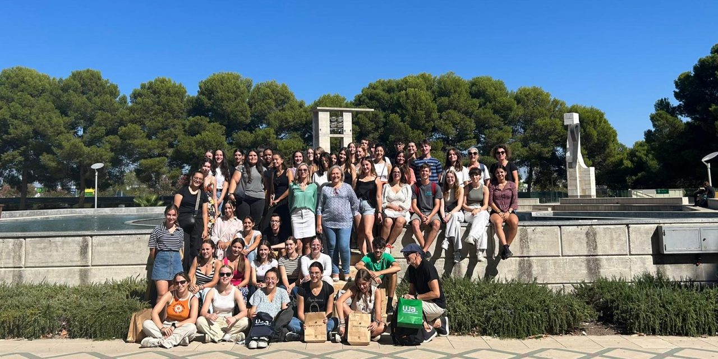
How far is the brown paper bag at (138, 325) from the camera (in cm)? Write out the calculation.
Edge pixels: (142, 309), (135, 342)
Actual size: about 37.2 cm
Size in pixels = sqrt((142 - 135)^2 + (342 - 309)^2) = 34 px
Focal length: about 480 px
Depth = focal length * actual size / size in pixels = 480 * 37.2 / 34 = 525.2 cm
